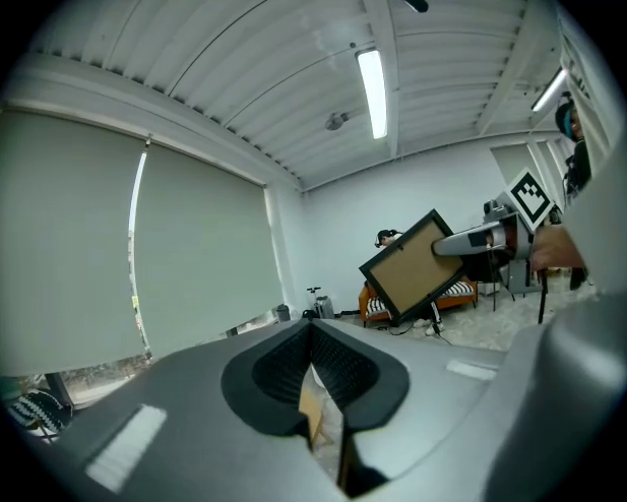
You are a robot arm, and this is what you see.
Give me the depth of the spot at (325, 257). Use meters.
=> around 3.11 metres
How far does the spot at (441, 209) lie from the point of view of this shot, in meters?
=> around 2.25 metres
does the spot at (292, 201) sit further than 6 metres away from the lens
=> no
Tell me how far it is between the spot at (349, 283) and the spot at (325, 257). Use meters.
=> around 0.69 metres
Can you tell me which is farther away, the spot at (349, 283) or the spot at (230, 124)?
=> the spot at (349, 283)
